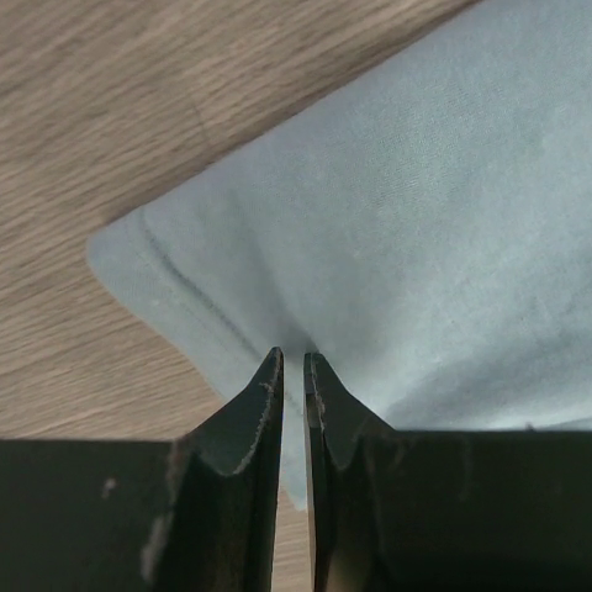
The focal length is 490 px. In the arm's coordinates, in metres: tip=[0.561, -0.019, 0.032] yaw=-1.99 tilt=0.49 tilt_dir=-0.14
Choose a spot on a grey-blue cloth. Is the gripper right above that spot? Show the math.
Grey-blue cloth: at (471, 227)
Where the gripper would land: (300, 344)
Gap right in the image ~ 0.047 m
Gap up in the image ~ 0.041 m
Image right, in the arm's axes = (cos(yaw), sin(yaw)) = (cos(-1.99), sin(-1.99)) = (-0.407, -0.913)
Image up, in the arm's axes = (-sin(yaw), cos(yaw)) = (0.913, -0.407)
Move = gap right * image right + gap up * image up = 0.047 * (-0.407, -0.913) + 0.041 * (0.913, -0.407) = (0.018, -0.060) m
New position = tip + move = (0.561, -0.019) + (0.018, -0.060) = (0.579, -0.079) m
Distance to move = sqrt(0.018**2 + (-0.060)**2) = 0.063 m
Lined up (within 0.02 m)? 0.063 >= 0.02, so no
